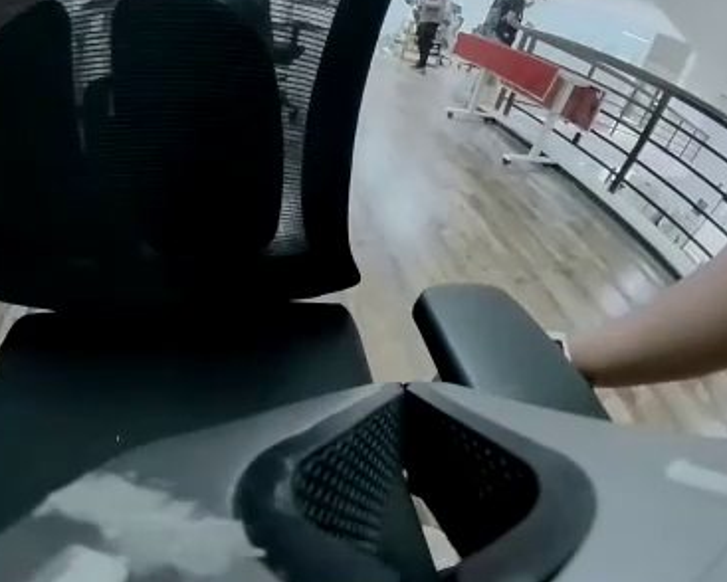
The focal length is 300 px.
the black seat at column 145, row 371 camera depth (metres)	0.294
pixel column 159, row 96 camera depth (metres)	0.177
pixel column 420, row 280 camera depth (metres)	1.091
